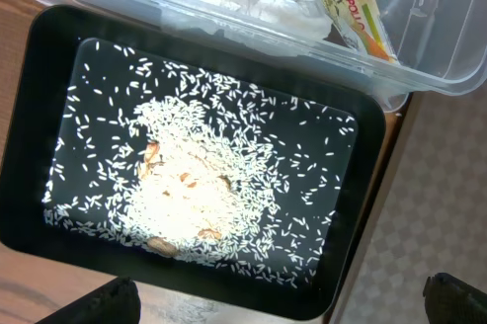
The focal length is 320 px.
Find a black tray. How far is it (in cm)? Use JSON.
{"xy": [65, 25], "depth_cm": 24.3}
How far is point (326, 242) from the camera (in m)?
0.29
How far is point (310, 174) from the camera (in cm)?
28.7
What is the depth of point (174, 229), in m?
0.29
